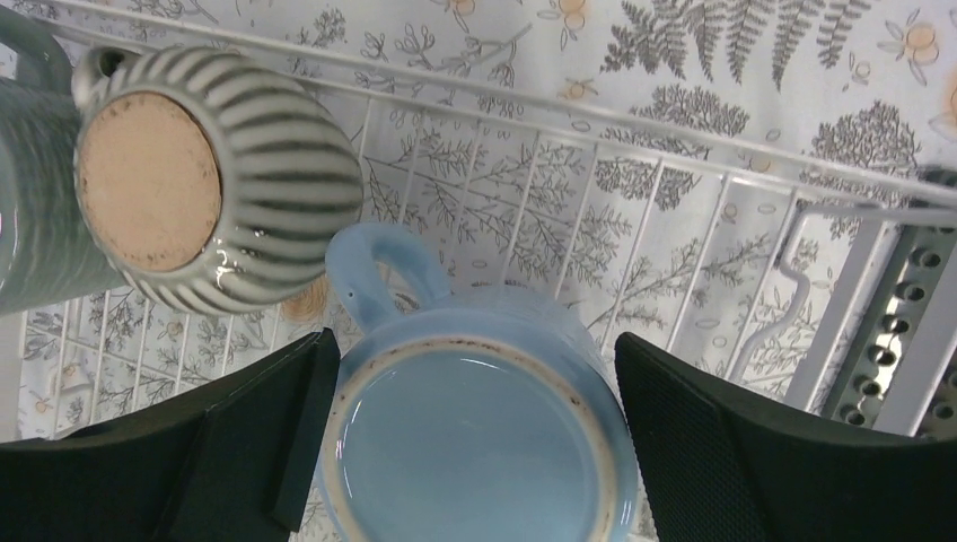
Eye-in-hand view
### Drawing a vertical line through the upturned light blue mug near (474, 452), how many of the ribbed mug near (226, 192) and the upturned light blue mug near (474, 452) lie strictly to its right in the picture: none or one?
None

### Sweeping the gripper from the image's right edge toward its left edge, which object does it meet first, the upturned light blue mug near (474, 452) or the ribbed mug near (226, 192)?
The upturned light blue mug

